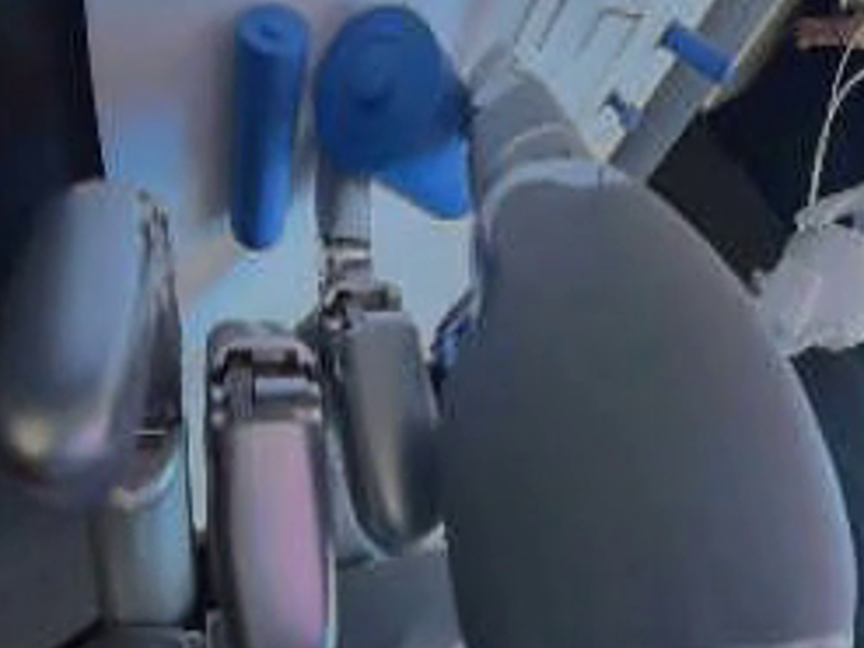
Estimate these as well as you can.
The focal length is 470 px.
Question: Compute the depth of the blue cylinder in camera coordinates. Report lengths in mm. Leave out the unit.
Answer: 85

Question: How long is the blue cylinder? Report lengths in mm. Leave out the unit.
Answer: 47

